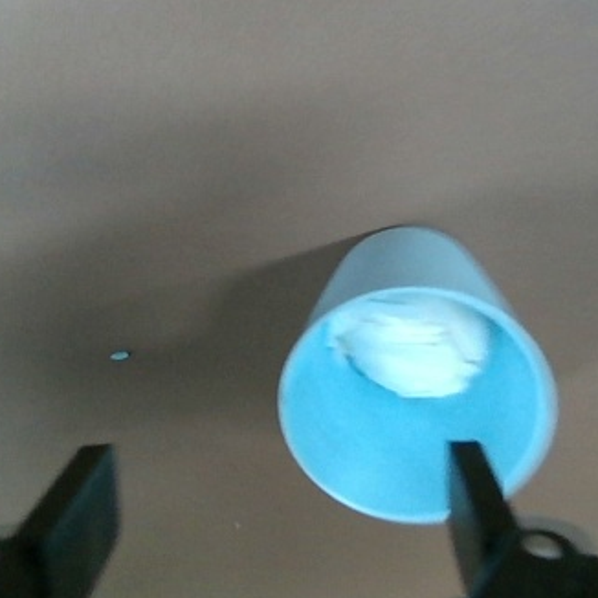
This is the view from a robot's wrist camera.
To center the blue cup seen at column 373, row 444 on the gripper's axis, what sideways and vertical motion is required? right 2.5 centimetres and down 2.5 centimetres
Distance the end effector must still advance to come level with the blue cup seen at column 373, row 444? around 6.1 centimetres
